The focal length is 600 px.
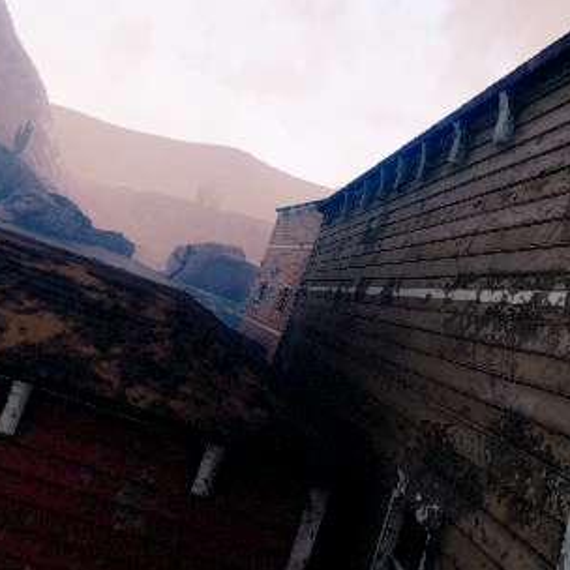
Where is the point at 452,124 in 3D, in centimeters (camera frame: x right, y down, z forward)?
(201, -193, 688)

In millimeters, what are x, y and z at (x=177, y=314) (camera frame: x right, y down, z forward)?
(-1286, 300, 7432)

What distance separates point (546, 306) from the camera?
416cm

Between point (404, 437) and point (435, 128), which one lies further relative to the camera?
point (435, 128)

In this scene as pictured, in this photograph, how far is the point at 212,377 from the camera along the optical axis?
6.41 metres

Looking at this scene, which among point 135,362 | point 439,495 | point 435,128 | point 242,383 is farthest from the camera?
point 435,128

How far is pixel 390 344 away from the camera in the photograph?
711 cm

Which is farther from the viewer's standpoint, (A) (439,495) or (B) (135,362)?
(B) (135,362)

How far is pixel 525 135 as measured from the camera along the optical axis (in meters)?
5.25

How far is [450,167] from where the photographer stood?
6.98 meters

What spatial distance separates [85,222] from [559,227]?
5607cm

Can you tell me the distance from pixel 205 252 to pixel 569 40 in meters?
61.7

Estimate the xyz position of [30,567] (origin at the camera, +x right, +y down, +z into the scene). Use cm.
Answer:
(-216, 236, 566)

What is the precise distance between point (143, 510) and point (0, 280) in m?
2.83

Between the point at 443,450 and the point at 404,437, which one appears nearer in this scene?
the point at 443,450

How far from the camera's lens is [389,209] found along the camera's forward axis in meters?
9.14

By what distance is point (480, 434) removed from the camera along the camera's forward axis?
451 cm

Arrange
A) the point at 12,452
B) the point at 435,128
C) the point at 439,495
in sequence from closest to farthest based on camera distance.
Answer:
the point at 439,495, the point at 12,452, the point at 435,128

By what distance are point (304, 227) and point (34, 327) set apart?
2263cm

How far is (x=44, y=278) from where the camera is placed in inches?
275

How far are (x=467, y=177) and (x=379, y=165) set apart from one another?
348 centimetres

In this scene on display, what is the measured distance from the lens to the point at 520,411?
13.5 ft

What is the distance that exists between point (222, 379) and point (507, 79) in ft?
13.6
